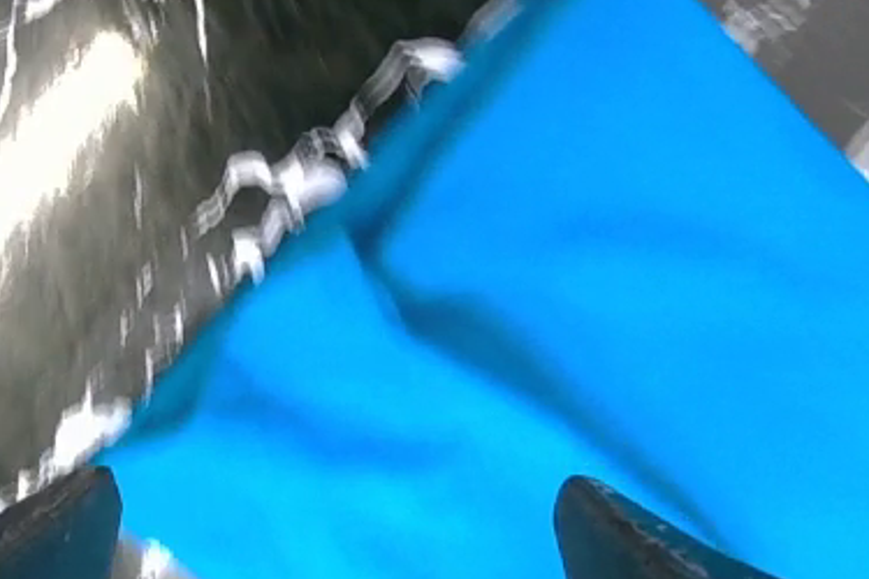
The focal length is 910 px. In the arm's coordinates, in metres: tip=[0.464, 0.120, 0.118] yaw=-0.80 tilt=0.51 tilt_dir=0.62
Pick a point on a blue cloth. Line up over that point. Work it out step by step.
Blue cloth: pixel (605, 267)
Going straight down, the gripper lands at: (311, 322)
Error right in the picture ≈ 0.080 m
Error up in the picture ≈ 0.012 m
Picture right, in the arm's axes = (cos(yaw), sin(yaw)) = (cos(-0.80), sin(-0.80)) = (0.697, -0.717)
Picture up, in the arm's axes = (-sin(yaw), cos(yaw)) = (0.717, 0.697)
Move = error right × picture right + error up × picture up = 0.080 × (0.697, -0.717) + 0.012 × (0.717, 0.697) = (0.064, -0.049) m
New position = tip + move = (0.464, 0.120) + (0.064, -0.049) = (0.528, 0.071) m
Distance to move = √(0.064² + (-0.049)²) = 0.081 m
Lined up before moving (within 0.02 m)? 0.081 ≥ 0.02, so no
